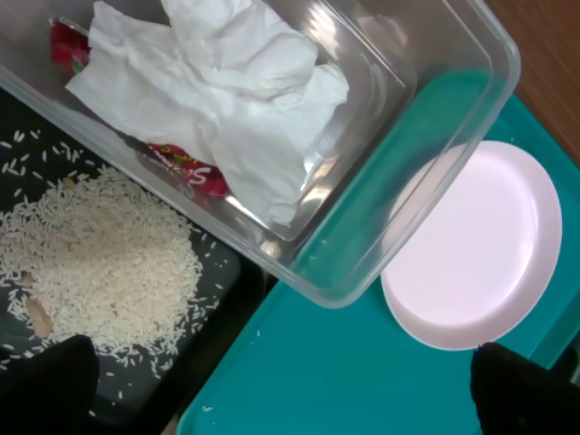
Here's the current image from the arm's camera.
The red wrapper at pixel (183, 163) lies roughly 18.2 cm from the fingertips.
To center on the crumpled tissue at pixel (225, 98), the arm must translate left.
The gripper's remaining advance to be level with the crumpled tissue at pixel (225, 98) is 17.4 cm.
